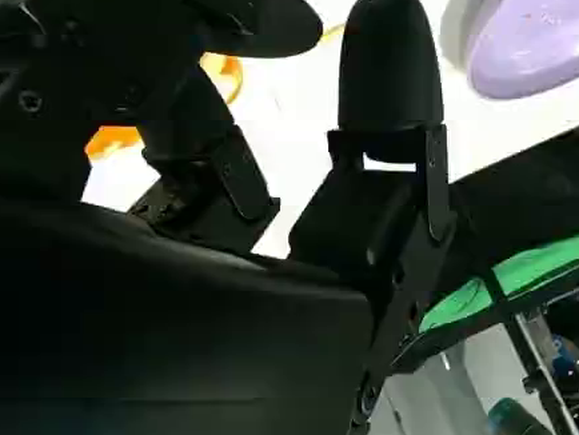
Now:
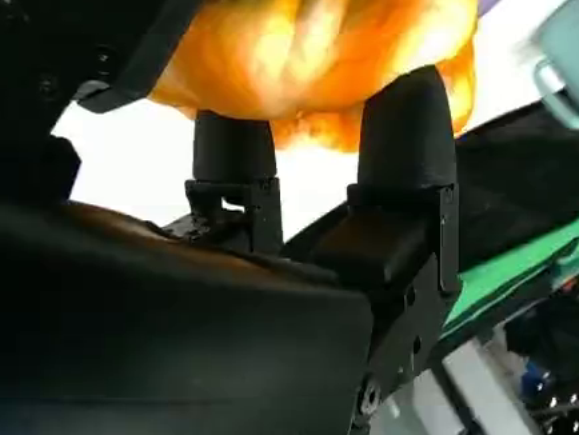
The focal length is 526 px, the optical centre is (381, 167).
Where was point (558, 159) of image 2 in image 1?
out of view
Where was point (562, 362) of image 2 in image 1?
out of view
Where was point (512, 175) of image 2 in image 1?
out of view
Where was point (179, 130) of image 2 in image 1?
hidden
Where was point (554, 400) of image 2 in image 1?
out of view
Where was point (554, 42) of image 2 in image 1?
out of view
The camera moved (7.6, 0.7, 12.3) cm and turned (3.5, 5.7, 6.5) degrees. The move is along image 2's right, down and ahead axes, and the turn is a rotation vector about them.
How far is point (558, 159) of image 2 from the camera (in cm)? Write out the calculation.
In image 1: out of view, so can't triangulate
Estimated depth ≈ 85.8 cm
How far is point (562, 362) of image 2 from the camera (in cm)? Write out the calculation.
In image 1: out of view, so can't triangulate
Estimated depth ≈ 263.0 cm
